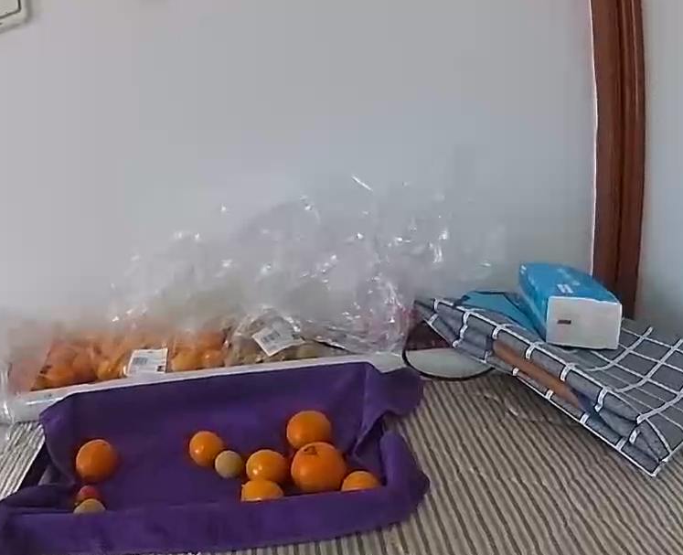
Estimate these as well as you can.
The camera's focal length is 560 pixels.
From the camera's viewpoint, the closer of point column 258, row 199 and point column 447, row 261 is point column 447, row 261.
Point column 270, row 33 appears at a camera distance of 65.9cm.
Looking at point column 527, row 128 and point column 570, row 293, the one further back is point column 527, row 128.
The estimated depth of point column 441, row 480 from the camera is 43.8cm.
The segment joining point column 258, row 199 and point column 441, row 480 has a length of 42.6cm.
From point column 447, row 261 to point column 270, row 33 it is 35.8cm.
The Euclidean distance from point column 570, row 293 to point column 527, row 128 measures 27.3cm.
